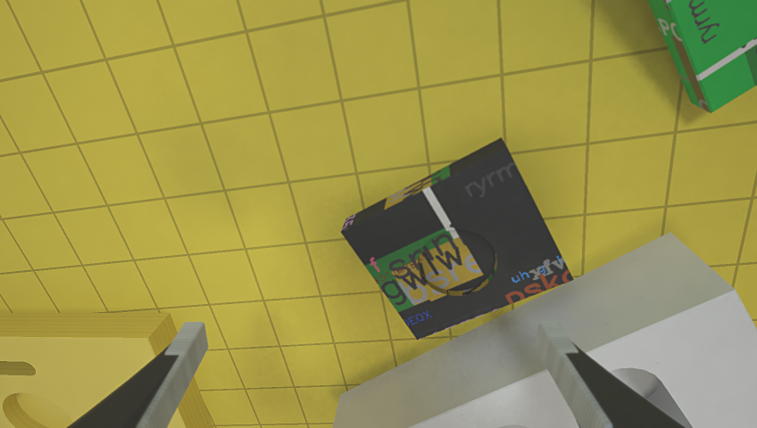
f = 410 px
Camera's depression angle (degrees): 64
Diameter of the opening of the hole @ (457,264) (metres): 0.028
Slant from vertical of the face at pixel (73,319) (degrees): 0
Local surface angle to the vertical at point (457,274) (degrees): 90
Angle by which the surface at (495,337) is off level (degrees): 90
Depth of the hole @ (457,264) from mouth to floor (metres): 0.003
